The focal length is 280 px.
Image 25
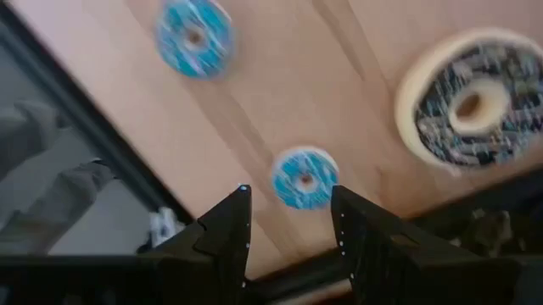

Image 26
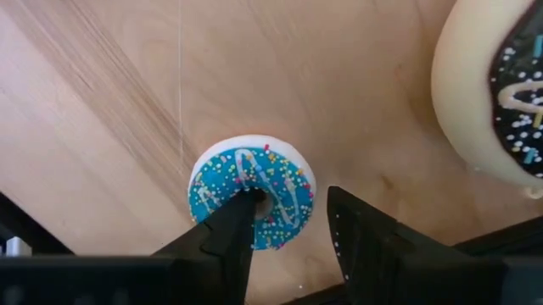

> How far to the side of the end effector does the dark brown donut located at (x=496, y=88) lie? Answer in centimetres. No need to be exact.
5 to the right
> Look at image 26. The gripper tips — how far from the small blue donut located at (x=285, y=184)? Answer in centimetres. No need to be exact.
2
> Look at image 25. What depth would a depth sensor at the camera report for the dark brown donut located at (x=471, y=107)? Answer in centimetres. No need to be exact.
16
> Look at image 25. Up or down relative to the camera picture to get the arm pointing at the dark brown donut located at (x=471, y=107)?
up
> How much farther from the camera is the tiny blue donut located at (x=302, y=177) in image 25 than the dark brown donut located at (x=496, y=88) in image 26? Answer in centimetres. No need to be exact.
12
